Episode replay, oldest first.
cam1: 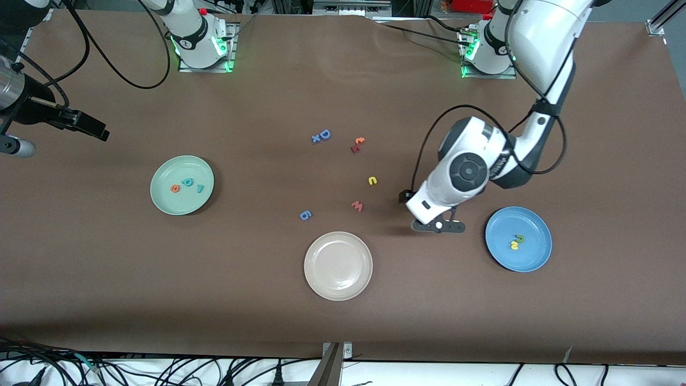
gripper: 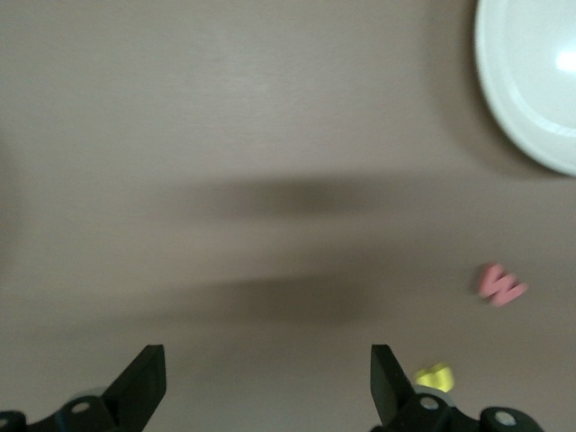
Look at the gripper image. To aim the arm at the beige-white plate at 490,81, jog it 14.0 centimeters to the right and 14.6 centimeters up.
